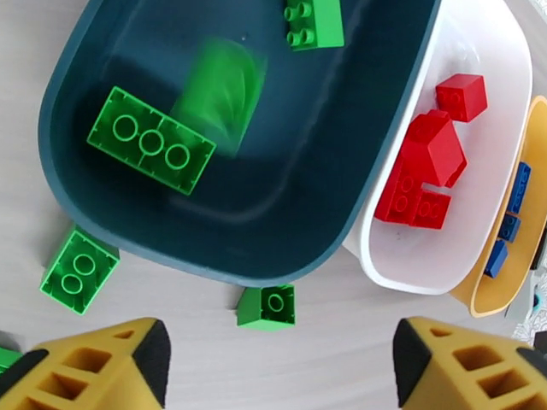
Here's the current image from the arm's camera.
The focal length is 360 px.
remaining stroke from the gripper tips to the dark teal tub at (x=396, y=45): 15.8 cm
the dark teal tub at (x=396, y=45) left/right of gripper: right
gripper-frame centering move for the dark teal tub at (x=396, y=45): right 7.7 cm / up 6.1 cm
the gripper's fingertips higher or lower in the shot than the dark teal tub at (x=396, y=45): lower
